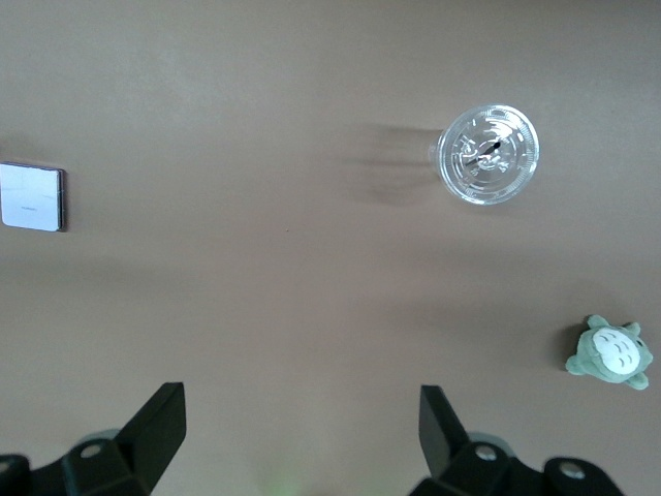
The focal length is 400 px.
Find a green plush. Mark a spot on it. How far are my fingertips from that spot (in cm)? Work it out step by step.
Where the fingertips would meet: pixel (306, 395), depth ≈ 16.4 cm
Green plush: pixel (611, 353), depth ≈ 53.2 cm
Ahead = object depth - fingertip depth = 53.2 - 16.4 = 36.8 cm
Right of the fingertips ≈ 38.5 cm
Down from the fingertips ≈ 8.0 cm
Distance = √(ahead² + right² + down²) = √(36.8² + 38.5² + 8.0²) = 53.9 cm
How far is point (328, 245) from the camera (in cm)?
56.3
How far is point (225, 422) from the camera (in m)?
0.64
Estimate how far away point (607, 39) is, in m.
0.50
